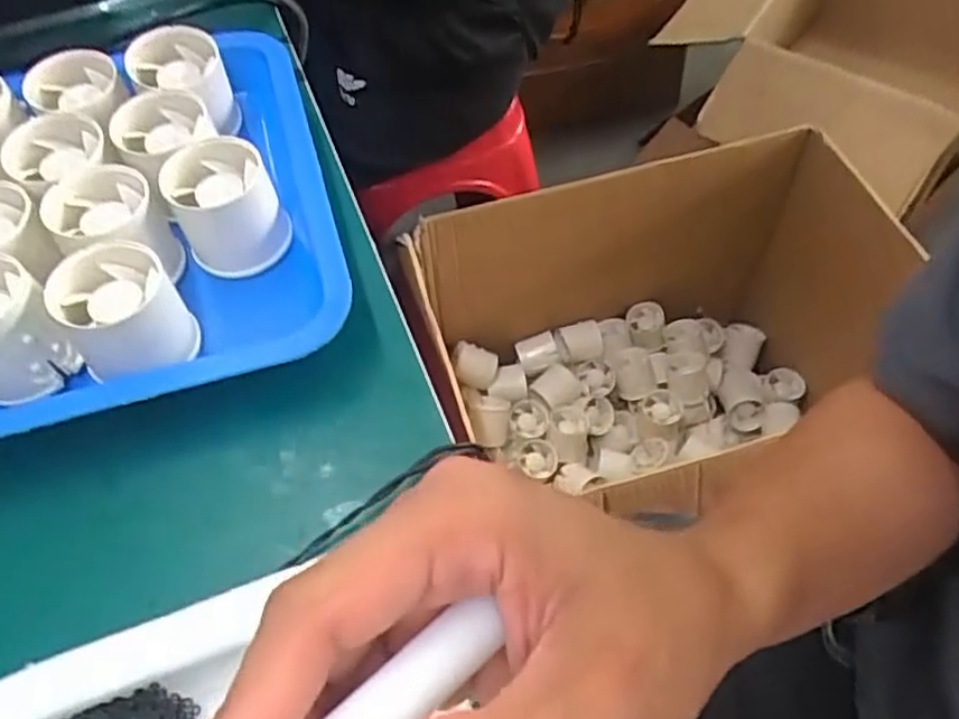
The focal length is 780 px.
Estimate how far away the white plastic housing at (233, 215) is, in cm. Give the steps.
Edges: (194, 141), (260, 272)
Physical size ≈ 7.6 cm
Size in the image = √((260 - 194)² + (272 - 141)²) = 147 px
Distance = focal length · physical size / size in the image = 780 · 7.6 / 147 = 40.3 cm
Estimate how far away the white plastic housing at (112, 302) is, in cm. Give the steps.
Edges: (81, 249), (154, 369)
Physical size ≈ 6.6 cm
Size in the image = √((154 - 81)² + (369 - 249)²) = 140 px
Distance = focal length · physical size / size in the image = 780 · 6.6 / 140 = 36.8 cm
